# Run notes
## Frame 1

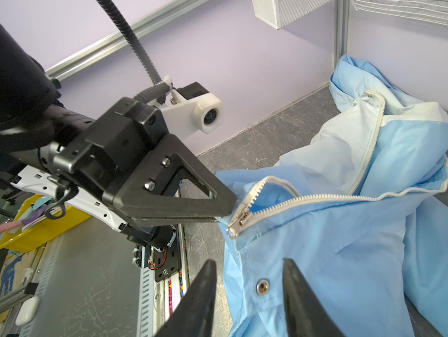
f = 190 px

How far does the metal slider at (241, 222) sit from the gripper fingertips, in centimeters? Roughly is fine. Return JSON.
{"value_cm": 5}
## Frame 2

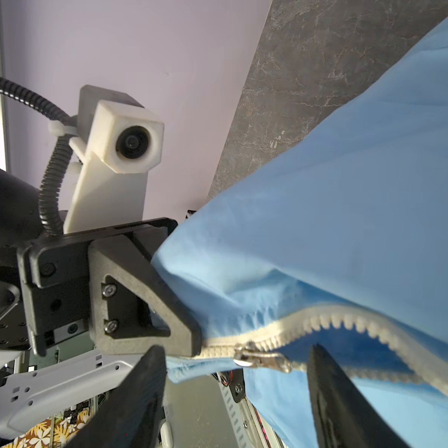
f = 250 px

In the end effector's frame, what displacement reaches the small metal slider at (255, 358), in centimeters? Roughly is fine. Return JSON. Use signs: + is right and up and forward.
{"right_cm": 1, "up_cm": -1, "forward_cm": 1}
